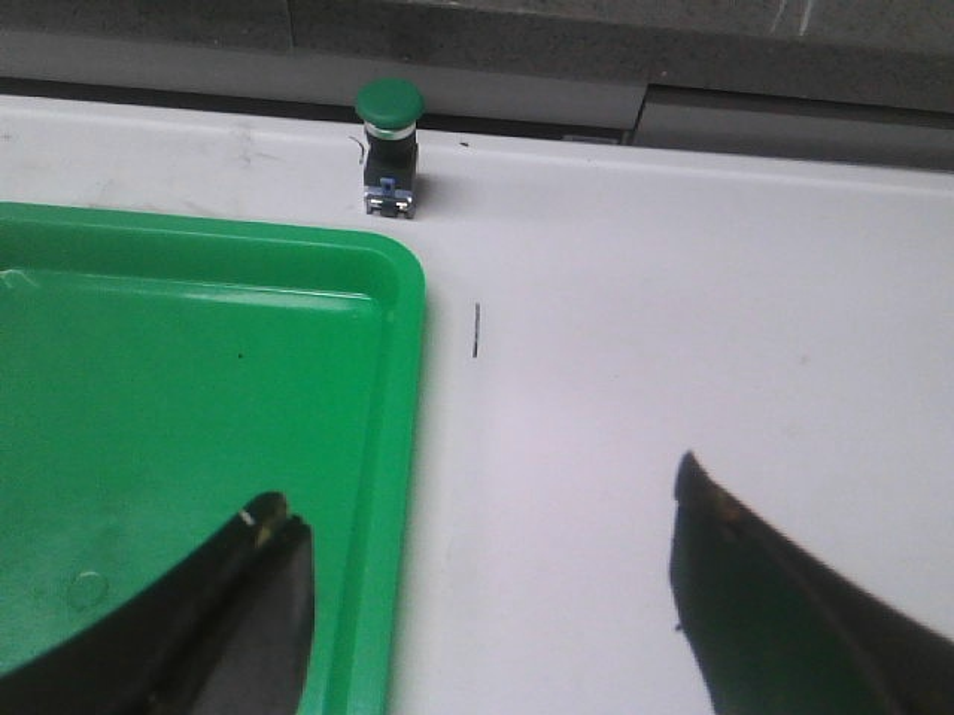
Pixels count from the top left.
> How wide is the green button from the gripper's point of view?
Approx. 3.6 centimeters.
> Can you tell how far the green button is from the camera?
Approx. 40.2 centimeters.
